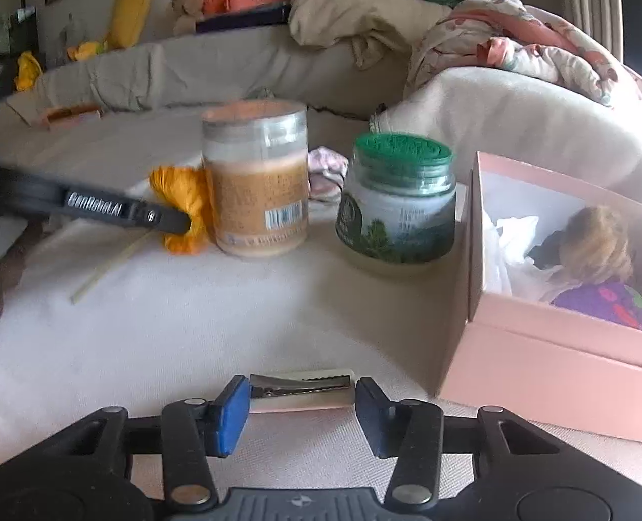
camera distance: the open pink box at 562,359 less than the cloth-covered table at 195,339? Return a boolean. True
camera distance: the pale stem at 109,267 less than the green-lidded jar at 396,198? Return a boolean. False
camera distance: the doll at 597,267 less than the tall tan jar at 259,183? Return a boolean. True
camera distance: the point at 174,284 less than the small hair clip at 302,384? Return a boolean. False
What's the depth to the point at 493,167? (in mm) 277 mm
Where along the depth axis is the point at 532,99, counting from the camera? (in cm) 31.2 cm
